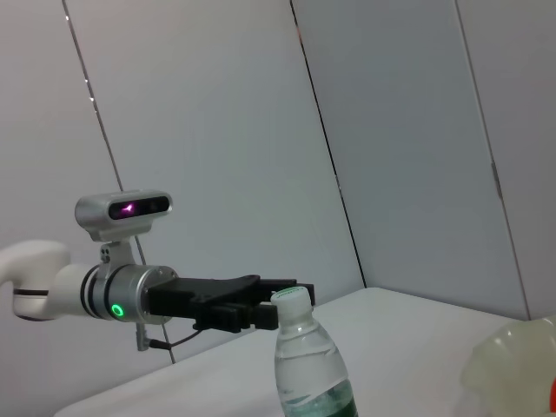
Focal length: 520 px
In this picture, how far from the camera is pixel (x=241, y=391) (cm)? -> 72 centimeters
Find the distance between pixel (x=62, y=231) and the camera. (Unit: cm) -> 84 centimeters
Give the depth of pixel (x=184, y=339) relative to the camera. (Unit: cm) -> 90 centimeters
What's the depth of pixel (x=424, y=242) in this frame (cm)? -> 85 centimeters
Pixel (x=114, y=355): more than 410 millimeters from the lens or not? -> Yes
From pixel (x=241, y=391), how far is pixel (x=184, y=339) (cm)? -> 22 centimeters
